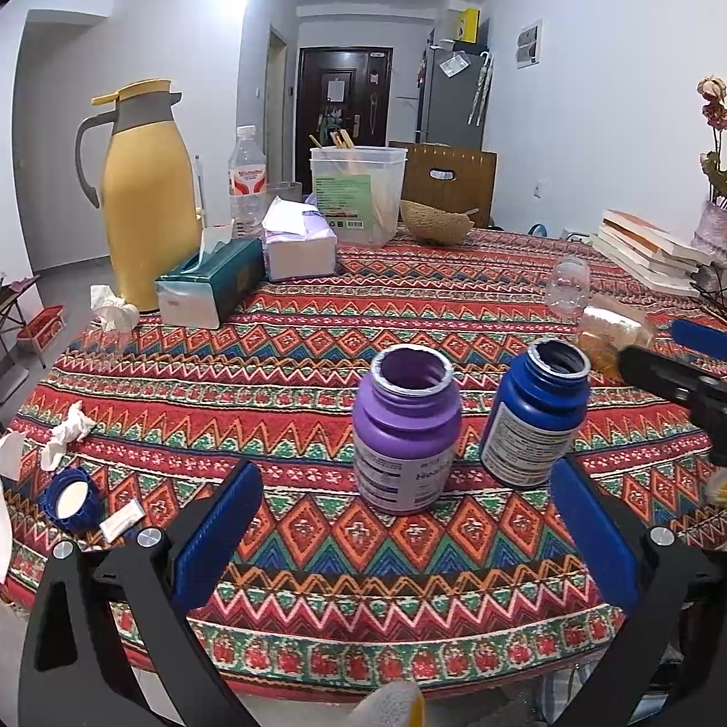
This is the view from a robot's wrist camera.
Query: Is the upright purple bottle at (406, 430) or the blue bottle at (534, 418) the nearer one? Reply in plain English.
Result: The upright purple bottle, it seems.
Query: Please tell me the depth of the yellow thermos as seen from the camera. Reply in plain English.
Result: Roughly 32.0 centimeters from the viewpoint.
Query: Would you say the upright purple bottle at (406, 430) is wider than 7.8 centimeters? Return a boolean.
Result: false
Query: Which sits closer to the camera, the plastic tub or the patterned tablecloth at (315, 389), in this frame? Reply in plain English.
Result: The patterned tablecloth is in front.
